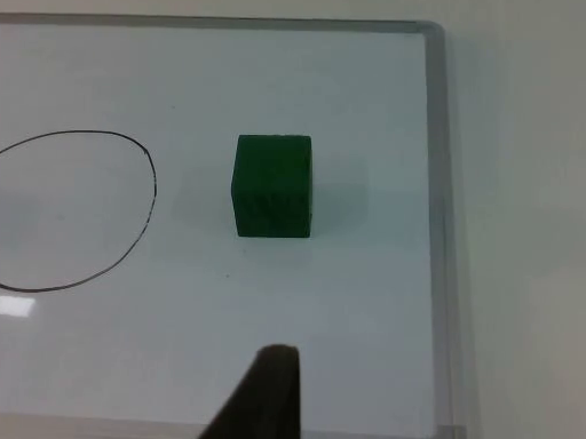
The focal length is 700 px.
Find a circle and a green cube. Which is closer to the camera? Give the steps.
Circle: pixel (57, 209), depth ~ 49.7 cm
Green cube: pixel (271, 188), depth ~ 43.4 cm
Depths: 43.4 < 49.7
Answer: green cube
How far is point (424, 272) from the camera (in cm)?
45.2
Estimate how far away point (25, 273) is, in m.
0.46
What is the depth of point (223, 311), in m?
0.44
